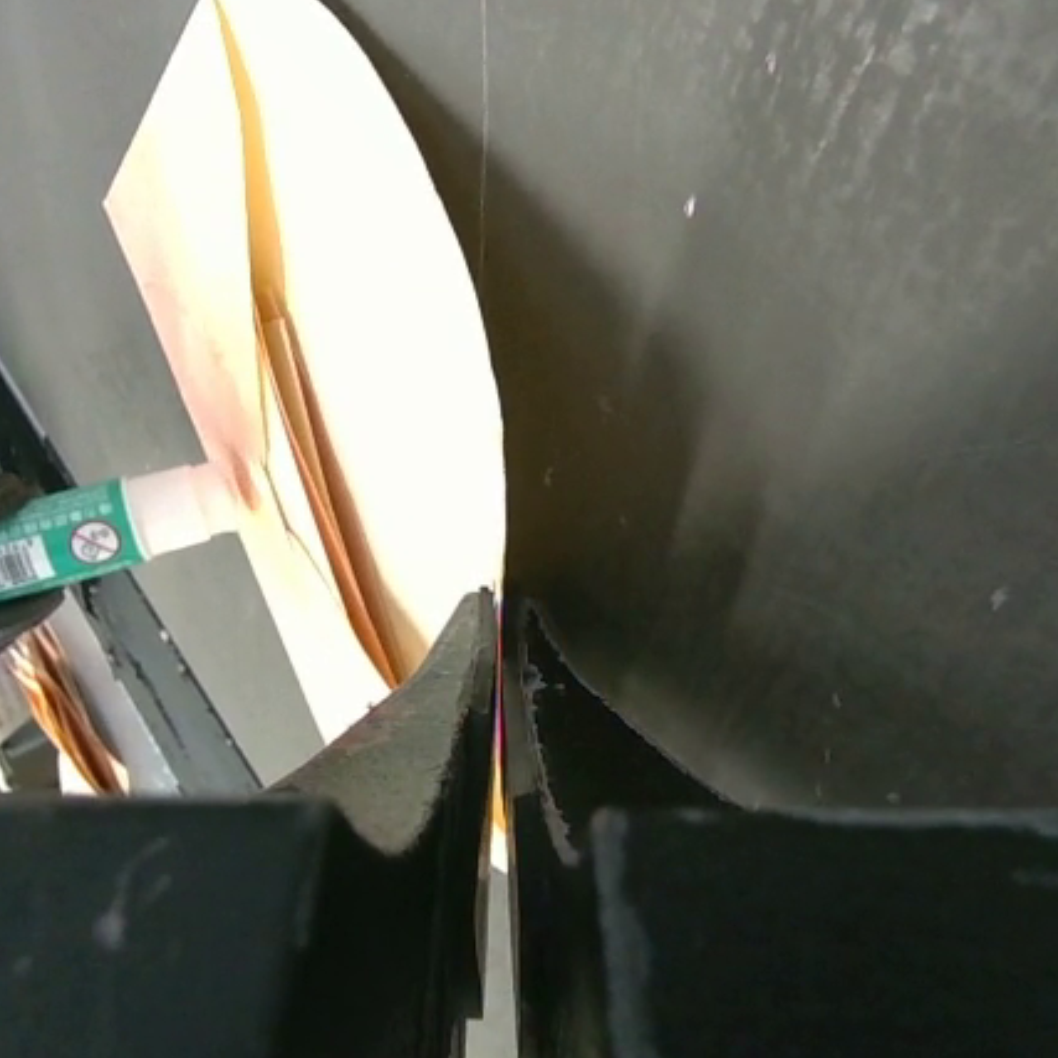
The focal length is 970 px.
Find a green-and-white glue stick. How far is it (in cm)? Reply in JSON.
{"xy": [73, 533], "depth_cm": 20.0}
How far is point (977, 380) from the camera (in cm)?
8.0
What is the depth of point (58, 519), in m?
0.199
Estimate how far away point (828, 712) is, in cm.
10.7
